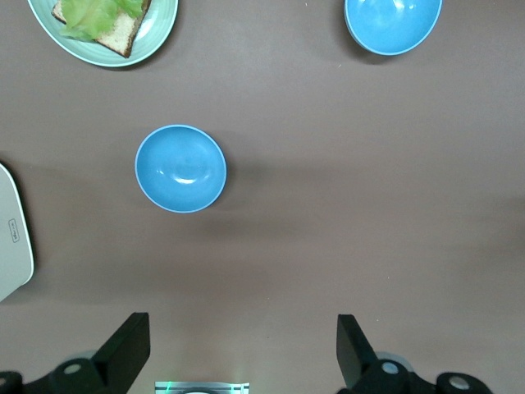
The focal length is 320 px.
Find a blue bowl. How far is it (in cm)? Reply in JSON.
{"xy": [179, 162], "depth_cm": 50.1}
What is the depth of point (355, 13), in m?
0.454
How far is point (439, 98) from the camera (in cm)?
51.4
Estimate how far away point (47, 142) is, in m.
0.496
